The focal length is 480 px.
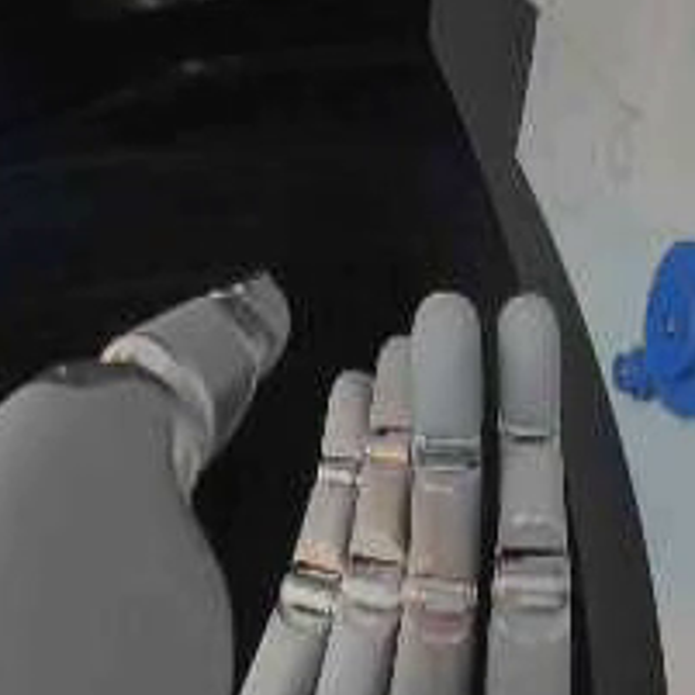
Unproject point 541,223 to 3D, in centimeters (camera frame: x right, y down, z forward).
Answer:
(17.3, -9.1, 41.1)

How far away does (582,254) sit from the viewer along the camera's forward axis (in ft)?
1.06

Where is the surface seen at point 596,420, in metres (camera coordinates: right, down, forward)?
(0.176, 0.032, 0.313)

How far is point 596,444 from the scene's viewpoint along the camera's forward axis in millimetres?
311

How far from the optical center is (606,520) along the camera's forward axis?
0.29m

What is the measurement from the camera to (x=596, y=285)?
0.30m

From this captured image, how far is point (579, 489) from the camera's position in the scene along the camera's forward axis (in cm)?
33.3

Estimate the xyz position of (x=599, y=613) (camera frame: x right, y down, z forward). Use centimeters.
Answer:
(17.9, 13.0, 27.9)

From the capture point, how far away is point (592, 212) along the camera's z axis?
0.30m

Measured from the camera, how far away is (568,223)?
34.0cm

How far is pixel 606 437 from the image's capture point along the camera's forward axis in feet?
0.97

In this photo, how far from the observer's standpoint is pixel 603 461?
300mm
